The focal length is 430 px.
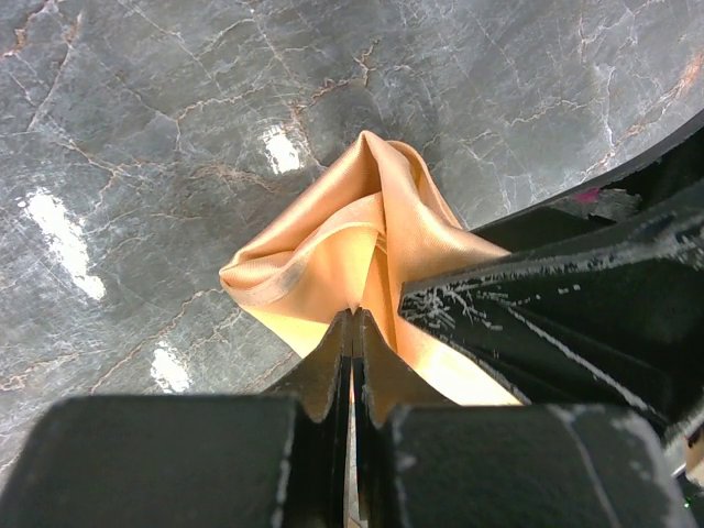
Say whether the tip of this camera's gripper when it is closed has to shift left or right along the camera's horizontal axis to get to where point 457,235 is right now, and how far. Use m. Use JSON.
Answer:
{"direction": "right", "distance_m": 0.033}

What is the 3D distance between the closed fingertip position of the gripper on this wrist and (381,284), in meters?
0.015

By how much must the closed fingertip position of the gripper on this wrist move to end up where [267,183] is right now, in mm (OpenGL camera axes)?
(-32, 49, -9)

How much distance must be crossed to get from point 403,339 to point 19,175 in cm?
13.0

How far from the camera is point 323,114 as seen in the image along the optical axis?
15.8 centimetres

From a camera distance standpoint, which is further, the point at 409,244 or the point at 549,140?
the point at 549,140

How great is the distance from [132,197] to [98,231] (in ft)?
0.052

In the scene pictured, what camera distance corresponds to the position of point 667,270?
0.088 meters

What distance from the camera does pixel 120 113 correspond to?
5.20 inches

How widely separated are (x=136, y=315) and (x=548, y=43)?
0.202 metres

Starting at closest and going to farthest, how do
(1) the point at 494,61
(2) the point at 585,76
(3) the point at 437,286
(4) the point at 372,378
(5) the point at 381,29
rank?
(4) the point at 372,378
(3) the point at 437,286
(5) the point at 381,29
(1) the point at 494,61
(2) the point at 585,76

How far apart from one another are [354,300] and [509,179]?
10.7cm

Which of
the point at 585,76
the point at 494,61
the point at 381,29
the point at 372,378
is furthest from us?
the point at 585,76

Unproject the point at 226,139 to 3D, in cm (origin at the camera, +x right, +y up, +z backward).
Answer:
(-4.5, 4.3, -14.7)

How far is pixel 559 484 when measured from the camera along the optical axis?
30mm

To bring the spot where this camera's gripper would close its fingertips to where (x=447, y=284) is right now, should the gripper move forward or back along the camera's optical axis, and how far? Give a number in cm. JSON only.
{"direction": "back", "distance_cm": 2.3}

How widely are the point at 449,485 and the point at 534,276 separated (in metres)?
0.088

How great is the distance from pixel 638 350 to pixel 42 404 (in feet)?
0.623

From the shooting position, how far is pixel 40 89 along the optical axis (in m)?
0.122

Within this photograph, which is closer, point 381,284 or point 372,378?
point 372,378

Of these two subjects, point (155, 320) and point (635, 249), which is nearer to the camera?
point (635, 249)

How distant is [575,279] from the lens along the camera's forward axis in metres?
0.101

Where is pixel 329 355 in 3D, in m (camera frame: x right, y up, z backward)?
(-0.007, -0.021, -0.102)

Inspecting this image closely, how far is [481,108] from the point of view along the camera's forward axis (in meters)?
0.184

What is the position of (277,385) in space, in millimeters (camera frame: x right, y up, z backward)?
(-17, -25, -89)

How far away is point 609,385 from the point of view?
10.3 cm

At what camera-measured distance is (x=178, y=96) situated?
0.137 metres
